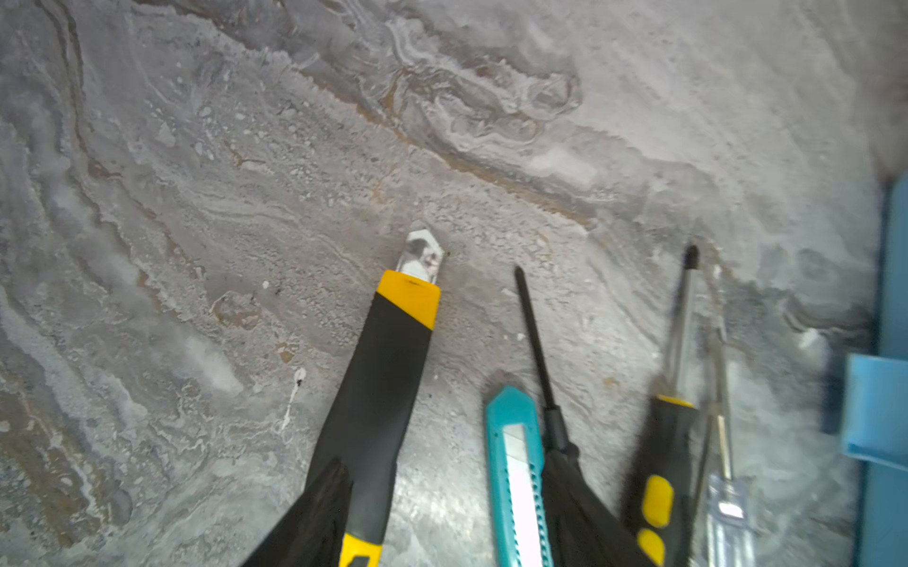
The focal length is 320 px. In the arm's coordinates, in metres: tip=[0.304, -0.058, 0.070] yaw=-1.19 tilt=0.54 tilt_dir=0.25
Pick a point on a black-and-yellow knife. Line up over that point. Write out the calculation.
Black-and-yellow knife: pixel (379, 392)
Where the gripper would land: (431, 412)
Error right in the image ≈ -0.024 m
Error up in the image ≈ 0.013 m
Image right, in the arm's axes = (cos(yaw), sin(yaw)) = (cos(-1.19), sin(-1.19)) = (0.372, -0.928)
Image up, in the arm's axes = (-sin(yaw), cos(yaw)) = (0.928, 0.372)
Move = error right × image right + error up × image up = -0.024 × (0.372, -0.928) + 0.013 × (0.928, 0.372) = (0.003, 0.027) m
Goal = tip + move = (0.304, -0.058) + (0.003, 0.027) = (0.307, -0.031) m
Length of the move = √(0.003² + 0.027²) = 0.027 m
Lined up to begin with (within 0.02 m)? 0.027 ≥ 0.02, so no
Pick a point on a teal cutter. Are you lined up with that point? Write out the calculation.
Teal cutter: pixel (516, 467)
Where the gripper would land: (431, 412)
Error right in the image ≈ 0.039 m
Error up in the image ≈ -0.021 m
Image right, in the arm's axes = (cos(yaw), sin(yaw)) = (cos(-1.19), sin(-1.19)) = (0.372, -0.928)
Image up, in the arm's axes = (-sin(yaw), cos(yaw)) = (0.928, 0.372)
Move = error right × image right + error up × image up = 0.039 × (0.372, -0.928) + (-0.021) × (0.928, 0.372) = (-0.005, -0.044) m
Goal = tip + move = (0.304, -0.058) + (-0.005, -0.044) = (0.299, -0.102) m
Length of the move = √((-0.005)² + (-0.044)²) = 0.044 m
Lined up (within 0.02 m)? 0.044 ≥ 0.02, so no
